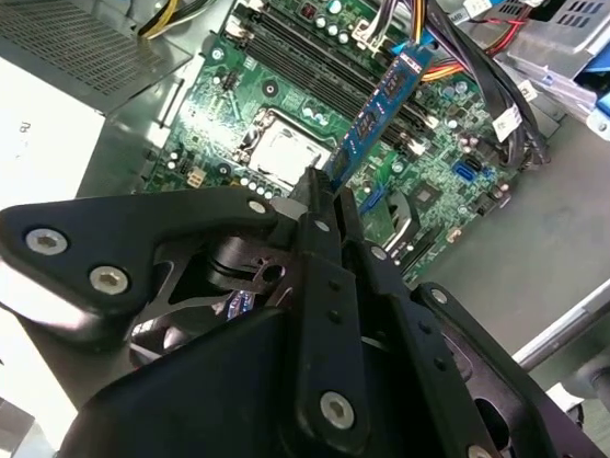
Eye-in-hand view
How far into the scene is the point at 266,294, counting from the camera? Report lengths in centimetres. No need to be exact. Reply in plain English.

Close to 12cm.

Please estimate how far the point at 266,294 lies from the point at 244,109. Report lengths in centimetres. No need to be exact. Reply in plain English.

I'd say 23cm.

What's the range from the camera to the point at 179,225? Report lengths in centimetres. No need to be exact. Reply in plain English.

9cm, roughly.

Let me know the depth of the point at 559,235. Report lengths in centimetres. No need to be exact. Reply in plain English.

28cm.

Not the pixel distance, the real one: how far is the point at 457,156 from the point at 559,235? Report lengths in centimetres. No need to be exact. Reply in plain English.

Roughly 9cm in a straight line.

